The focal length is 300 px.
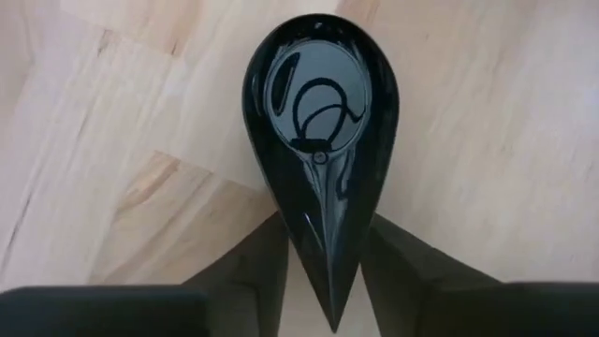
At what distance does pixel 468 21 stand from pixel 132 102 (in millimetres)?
126

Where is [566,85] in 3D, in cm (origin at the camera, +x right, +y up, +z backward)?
(10.3, 3.2, -11.5)

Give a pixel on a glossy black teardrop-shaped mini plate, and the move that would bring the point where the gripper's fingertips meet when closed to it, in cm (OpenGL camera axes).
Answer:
(319,103), offset (-0.5, 3.5, 3.3)

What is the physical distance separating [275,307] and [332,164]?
0.039 meters

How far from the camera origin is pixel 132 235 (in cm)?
10.6

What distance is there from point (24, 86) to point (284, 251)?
105 millimetres

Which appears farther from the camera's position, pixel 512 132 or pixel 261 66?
pixel 512 132

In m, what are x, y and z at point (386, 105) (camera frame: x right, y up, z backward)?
(0.022, 0.016, -0.076)

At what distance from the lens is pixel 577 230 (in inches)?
4.54

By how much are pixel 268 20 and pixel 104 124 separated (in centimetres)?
6.8

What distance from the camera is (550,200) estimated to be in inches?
4.52

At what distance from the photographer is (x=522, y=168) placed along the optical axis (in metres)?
0.114

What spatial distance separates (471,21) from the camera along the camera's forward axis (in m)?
0.113

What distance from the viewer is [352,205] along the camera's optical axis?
0.077 meters

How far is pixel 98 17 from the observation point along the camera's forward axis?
0.105m

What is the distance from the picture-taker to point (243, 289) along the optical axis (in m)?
0.053

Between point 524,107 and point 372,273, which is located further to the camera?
point 524,107
